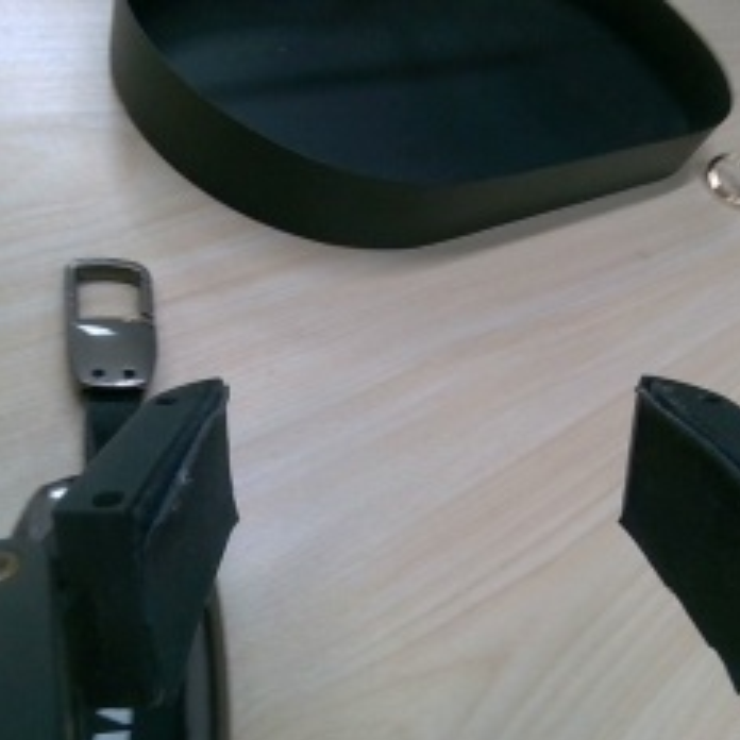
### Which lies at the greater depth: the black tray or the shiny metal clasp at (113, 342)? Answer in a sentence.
Given the black tray and the shiny metal clasp at (113, 342), the farther one from the lens is the black tray.

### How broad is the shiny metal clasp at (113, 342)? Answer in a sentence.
For the shiny metal clasp at (113, 342), the width is 20 mm.

